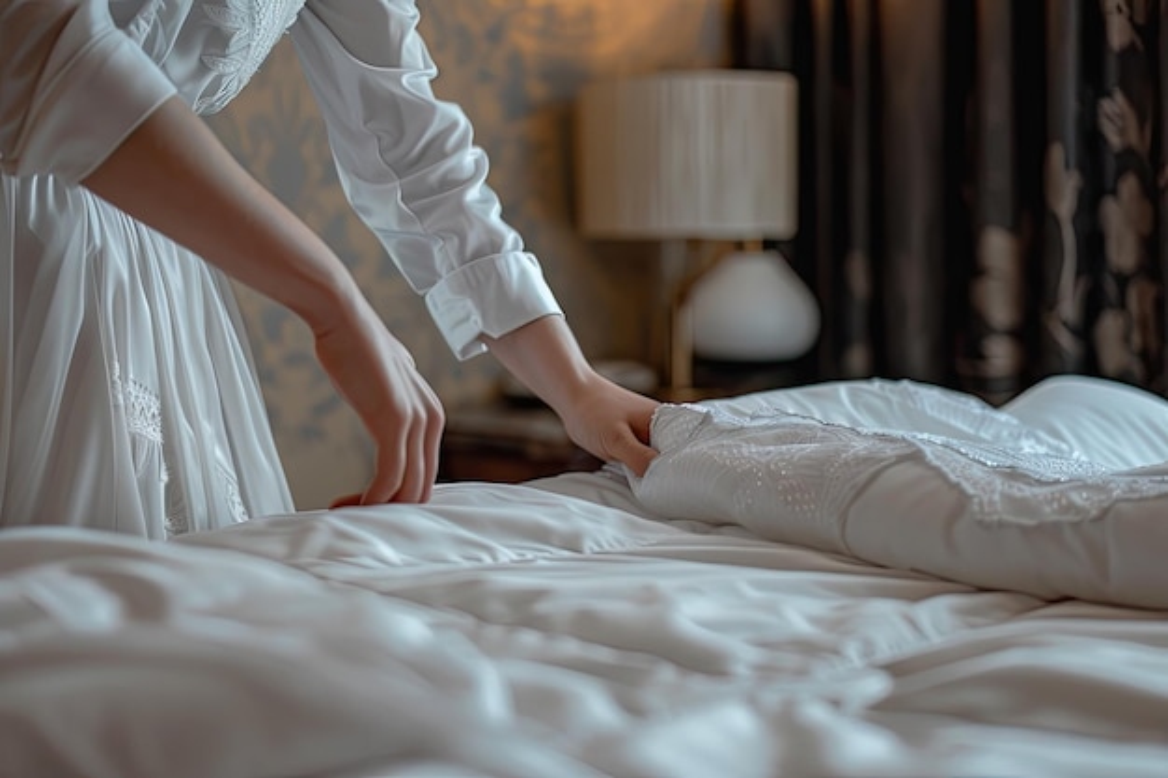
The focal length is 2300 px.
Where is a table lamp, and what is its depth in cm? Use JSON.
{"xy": [702, 196], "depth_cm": 370.3}
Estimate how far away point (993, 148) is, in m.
3.659
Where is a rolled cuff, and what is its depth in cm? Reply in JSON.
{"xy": [489, 301], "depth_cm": 190.9}
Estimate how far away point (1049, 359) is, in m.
3.621
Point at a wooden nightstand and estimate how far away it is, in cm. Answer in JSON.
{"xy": [508, 446], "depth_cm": 364.8}
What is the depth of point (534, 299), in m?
1.906
